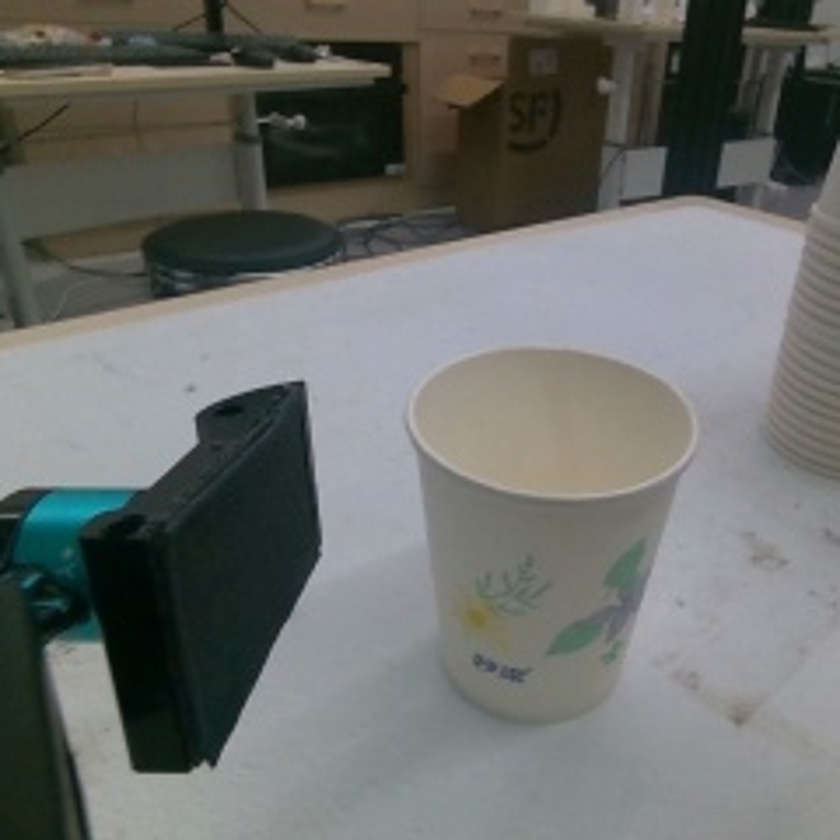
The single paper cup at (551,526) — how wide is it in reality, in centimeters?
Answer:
Just about 5.6 centimeters.
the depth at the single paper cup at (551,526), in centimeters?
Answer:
15.6 centimeters from the camera.
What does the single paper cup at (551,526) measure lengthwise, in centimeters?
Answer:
Around 9.7 centimeters, longest side.
